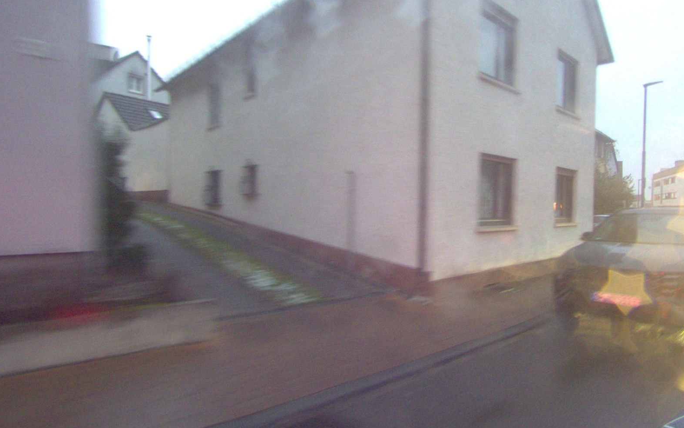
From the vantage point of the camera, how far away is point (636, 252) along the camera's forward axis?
554 cm

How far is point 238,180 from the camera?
12.4 m

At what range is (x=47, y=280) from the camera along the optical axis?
366 centimetres

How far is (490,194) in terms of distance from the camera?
29.0 ft

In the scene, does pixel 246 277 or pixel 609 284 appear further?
pixel 246 277

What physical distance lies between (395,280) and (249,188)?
19.7 ft

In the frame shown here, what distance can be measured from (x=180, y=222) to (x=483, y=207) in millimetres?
7690

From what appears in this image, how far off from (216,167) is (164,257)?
623cm

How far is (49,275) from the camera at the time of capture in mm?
3719

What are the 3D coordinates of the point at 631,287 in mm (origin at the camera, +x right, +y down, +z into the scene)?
(3483, 849, 5281)

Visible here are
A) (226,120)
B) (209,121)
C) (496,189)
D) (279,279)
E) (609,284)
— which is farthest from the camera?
(209,121)

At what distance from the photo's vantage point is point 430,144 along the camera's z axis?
6.94 metres

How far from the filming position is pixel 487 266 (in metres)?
8.16

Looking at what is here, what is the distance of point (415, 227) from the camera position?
285 inches

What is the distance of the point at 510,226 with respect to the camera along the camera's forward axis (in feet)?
28.3

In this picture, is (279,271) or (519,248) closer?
(279,271)

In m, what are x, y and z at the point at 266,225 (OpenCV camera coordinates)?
(-1.99, 0.30, 11.18)

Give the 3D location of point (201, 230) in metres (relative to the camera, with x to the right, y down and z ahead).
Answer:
(-3.43, 0.40, 10.44)

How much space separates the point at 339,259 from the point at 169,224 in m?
4.90

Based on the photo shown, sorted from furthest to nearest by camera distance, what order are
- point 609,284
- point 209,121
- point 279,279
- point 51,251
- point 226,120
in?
point 209,121 → point 226,120 → point 279,279 → point 609,284 → point 51,251

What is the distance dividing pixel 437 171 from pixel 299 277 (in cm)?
286

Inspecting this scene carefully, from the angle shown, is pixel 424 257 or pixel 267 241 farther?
pixel 267 241

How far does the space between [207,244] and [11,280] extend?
5566mm
